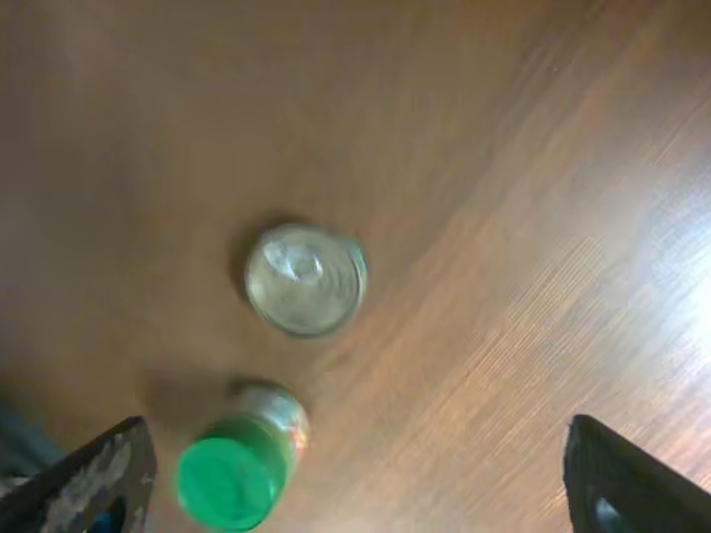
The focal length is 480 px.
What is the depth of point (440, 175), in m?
0.321
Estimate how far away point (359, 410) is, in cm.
36.0
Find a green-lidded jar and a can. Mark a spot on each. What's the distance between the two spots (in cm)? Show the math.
Green-lidded jar: at (237, 467), depth: about 29.0 cm
Can: at (305, 268), depth: about 31.5 cm
Difference in the image plane: about 12.6 cm
Depth difference = 31.5 - 29.0 = 2.5 cm
Straight-line distance = sqrt(difference in the image plane^2 + depth difference^2) = sqrt(12.6^2 + 2.5^2) = 12.8 cm
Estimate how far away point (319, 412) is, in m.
0.366
